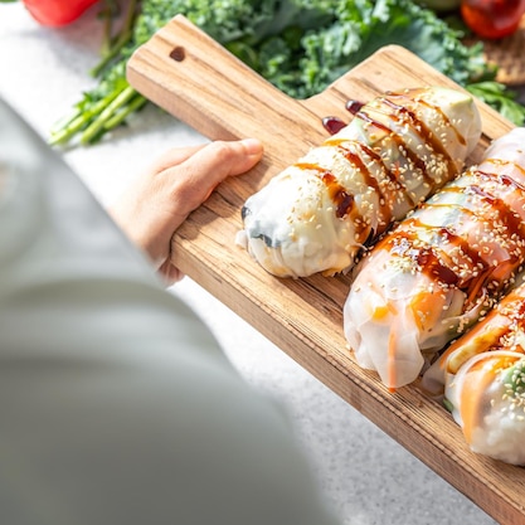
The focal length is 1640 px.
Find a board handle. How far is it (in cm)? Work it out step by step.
Position in the image: (212, 88)
Endpoints: (136, 50), (307, 134)
Size in the image = sqrt((307 - 136)^2 + (134 - 50)^2) = 191 px
Real size: about 8.4 cm
Depth = focal length * real size / size in the image = 1640 * 8.4 / 191 = 72.1 cm
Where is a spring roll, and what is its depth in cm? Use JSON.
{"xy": [457, 254], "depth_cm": 64.7}
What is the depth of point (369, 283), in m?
0.644
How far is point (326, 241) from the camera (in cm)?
65.4
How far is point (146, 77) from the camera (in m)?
0.723
